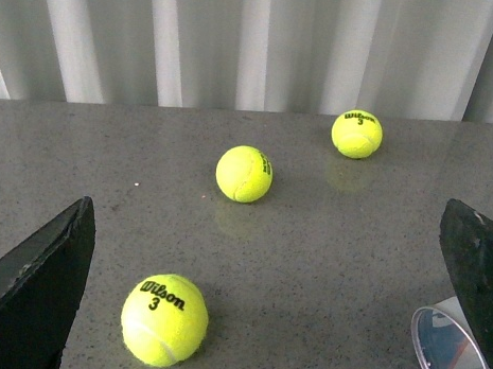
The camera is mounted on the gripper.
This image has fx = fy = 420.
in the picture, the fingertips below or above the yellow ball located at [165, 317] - above
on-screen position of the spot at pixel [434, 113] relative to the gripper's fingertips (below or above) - above
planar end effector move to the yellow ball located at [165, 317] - 2 in left, then 8 in down
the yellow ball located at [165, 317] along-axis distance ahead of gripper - 5 in
